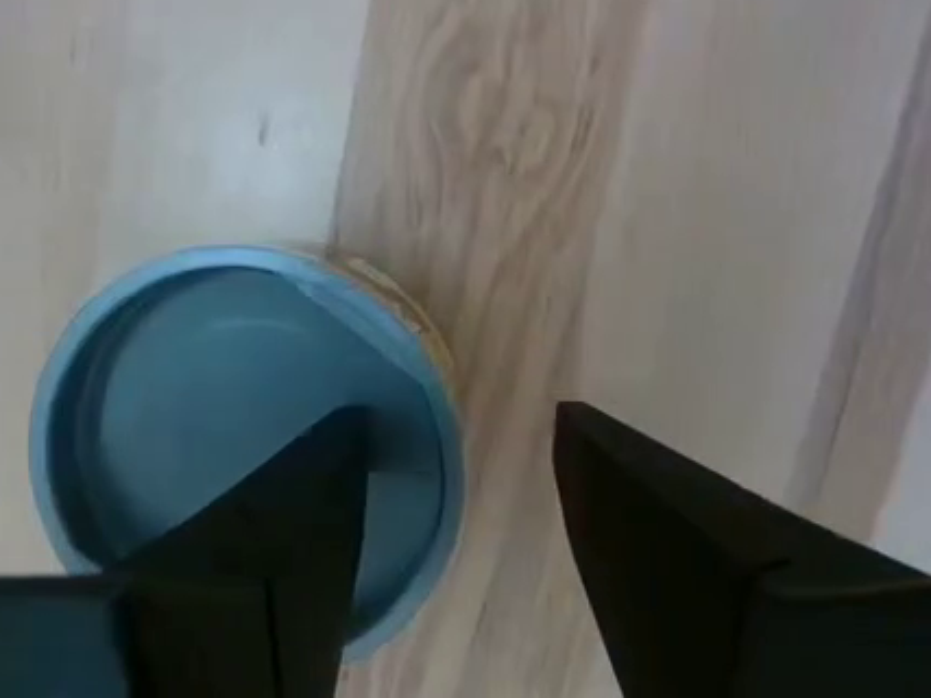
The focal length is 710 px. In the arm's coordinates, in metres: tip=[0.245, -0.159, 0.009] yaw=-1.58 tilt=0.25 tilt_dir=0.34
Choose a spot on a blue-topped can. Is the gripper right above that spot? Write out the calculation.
Blue-topped can: at (245, 426)
Where the gripper would land: (453, 435)
Gap right in the picture ≈ -0.032 m
Gap up in the picture ≈ 0.001 m
Picture right, in the arm's axes = (cos(yaw), sin(yaw)) = (cos(-1.58), sin(-1.58)) = (-0.009, -1.000)
Picture up, in the arm's axes = (-sin(yaw), cos(yaw)) = (1.000, -0.009)
Move = gap right * picture right + gap up * picture up = -0.032 * (-0.009, -1.000) + 0.001 * (1.000, -0.009) = (0.001, 0.032) m
Target = tip + move = (0.245, -0.159) + (0.001, 0.032) = (0.246, -0.127) m
Distance to move = sqrt(0.001^2 + 0.032^2) = 0.032 m
Lined up (within 0.02 m)? 0.032 >= 0.02, so no
